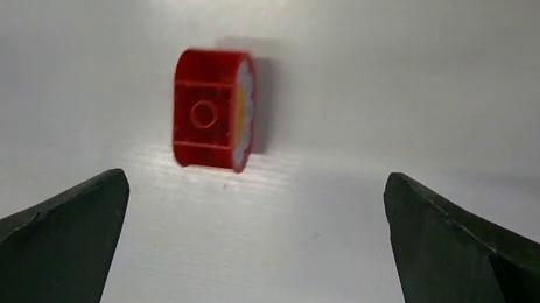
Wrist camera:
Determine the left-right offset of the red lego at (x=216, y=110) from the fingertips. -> left: 0.020 m
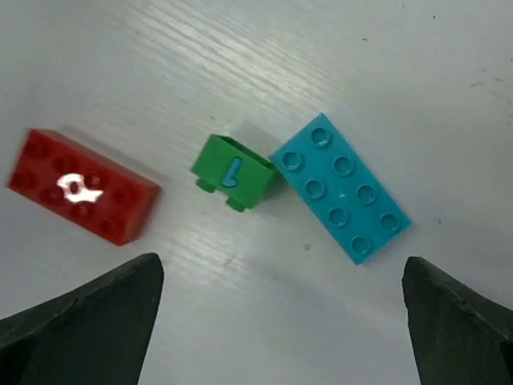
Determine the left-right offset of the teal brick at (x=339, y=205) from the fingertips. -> right: 0.023 m
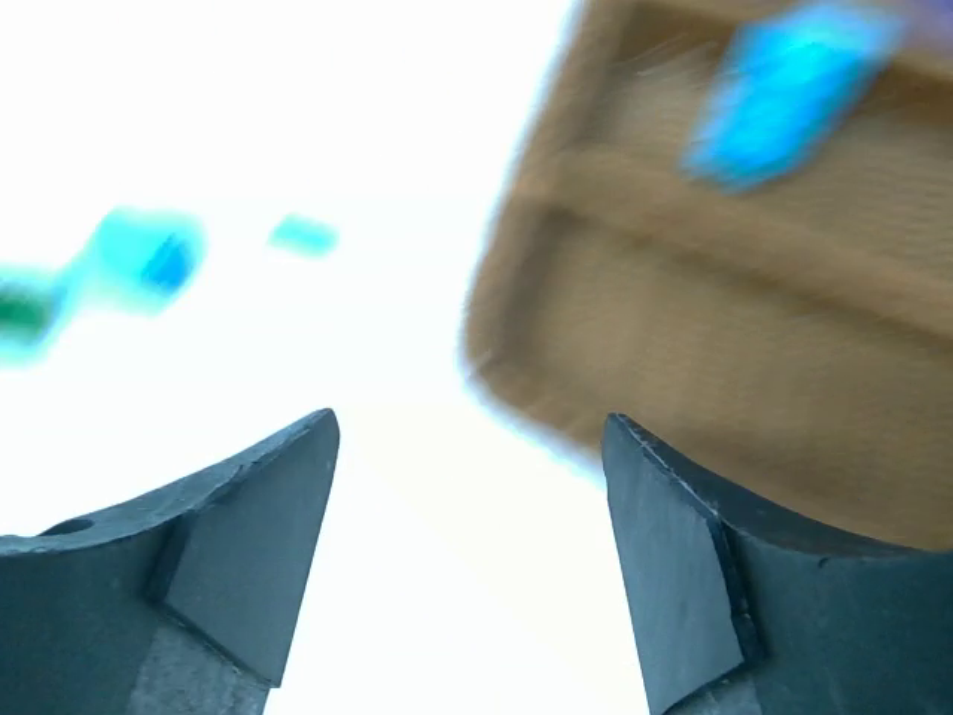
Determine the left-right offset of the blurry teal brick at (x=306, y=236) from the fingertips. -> left: 0.094 m
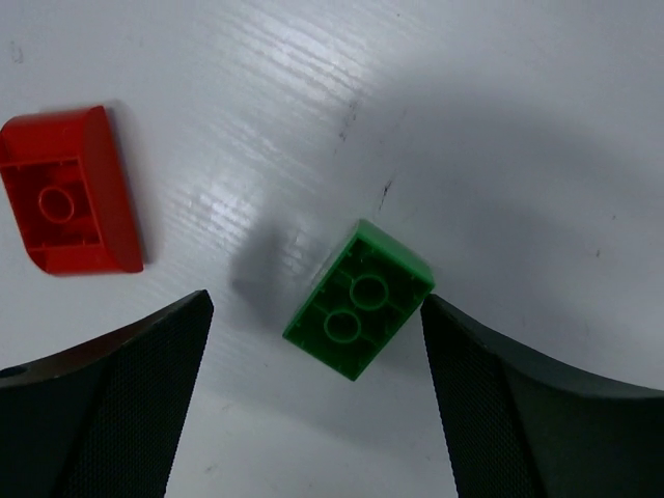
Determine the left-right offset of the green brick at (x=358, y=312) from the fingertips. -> right: 0.016 m
